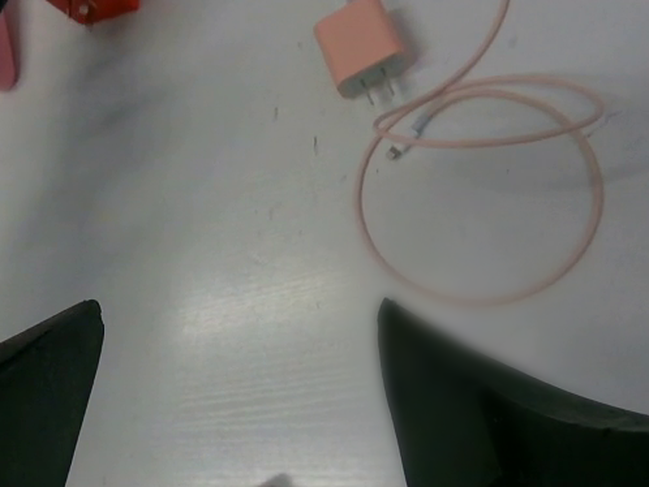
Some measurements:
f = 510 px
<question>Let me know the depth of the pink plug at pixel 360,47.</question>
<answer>28.7 cm</answer>
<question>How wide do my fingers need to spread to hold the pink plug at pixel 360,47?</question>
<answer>4.3 cm</answer>
